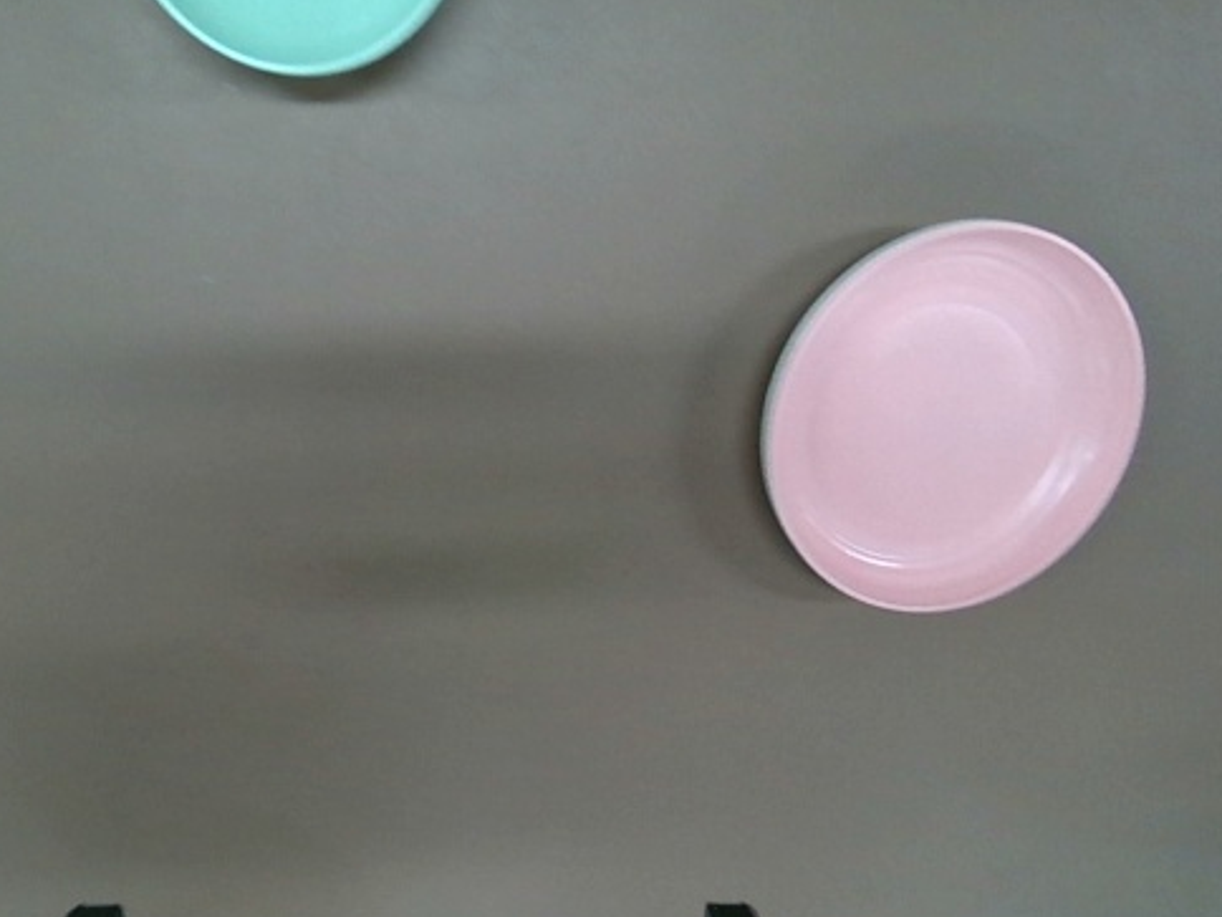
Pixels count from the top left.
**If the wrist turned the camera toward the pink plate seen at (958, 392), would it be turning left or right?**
right

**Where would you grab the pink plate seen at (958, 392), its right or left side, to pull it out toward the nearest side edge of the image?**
right

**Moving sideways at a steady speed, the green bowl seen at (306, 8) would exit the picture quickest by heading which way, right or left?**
left

